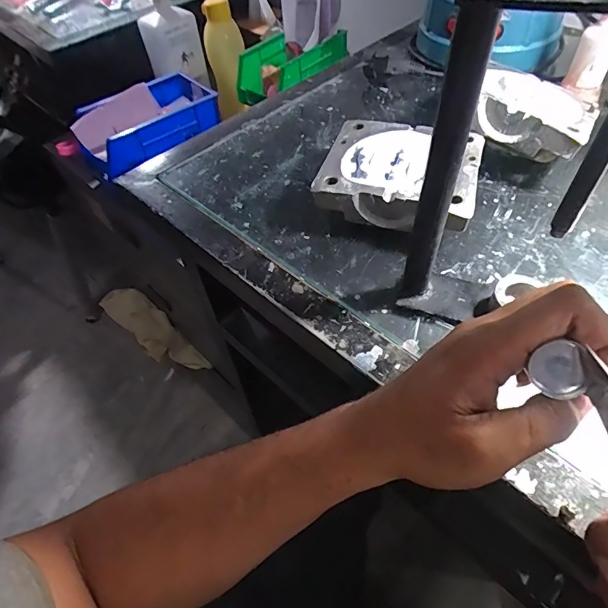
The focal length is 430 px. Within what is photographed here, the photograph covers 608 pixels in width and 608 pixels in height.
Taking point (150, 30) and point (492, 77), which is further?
point (150, 30)

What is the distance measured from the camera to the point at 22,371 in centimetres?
126.9

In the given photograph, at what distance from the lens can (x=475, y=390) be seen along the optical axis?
0.624 ft

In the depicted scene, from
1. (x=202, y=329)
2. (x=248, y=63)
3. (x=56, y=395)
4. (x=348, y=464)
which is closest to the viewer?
(x=348, y=464)

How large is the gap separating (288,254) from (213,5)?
524 millimetres

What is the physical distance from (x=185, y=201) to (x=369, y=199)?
0.591ft

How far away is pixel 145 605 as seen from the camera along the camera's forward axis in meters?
0.26

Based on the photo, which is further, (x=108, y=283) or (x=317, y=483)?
(x=108, y=283)

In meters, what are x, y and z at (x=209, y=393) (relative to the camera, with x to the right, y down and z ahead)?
(-0.246, 0.233, 1.109)

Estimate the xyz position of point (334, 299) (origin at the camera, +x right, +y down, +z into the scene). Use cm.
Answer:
(2.4, -0.4, 32.7)

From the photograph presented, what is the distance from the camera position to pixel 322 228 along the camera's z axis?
372 mm

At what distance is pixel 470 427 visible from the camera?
187 mm

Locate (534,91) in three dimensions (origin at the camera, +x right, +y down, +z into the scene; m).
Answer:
(0.207, -0.191, 0.383)

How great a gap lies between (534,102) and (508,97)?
0.02m

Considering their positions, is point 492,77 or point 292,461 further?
point 492,77

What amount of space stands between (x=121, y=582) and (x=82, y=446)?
1036mm

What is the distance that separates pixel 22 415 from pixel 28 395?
0.06 meters

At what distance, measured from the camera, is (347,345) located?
0.30 meters

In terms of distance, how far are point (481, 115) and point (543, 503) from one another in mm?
310

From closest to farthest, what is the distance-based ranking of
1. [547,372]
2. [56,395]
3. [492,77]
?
[547,372] < [492,77] < [56,395]

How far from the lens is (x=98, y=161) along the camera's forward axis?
69.1 centimetres

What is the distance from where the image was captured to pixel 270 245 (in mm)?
365

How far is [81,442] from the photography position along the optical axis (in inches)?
45.28
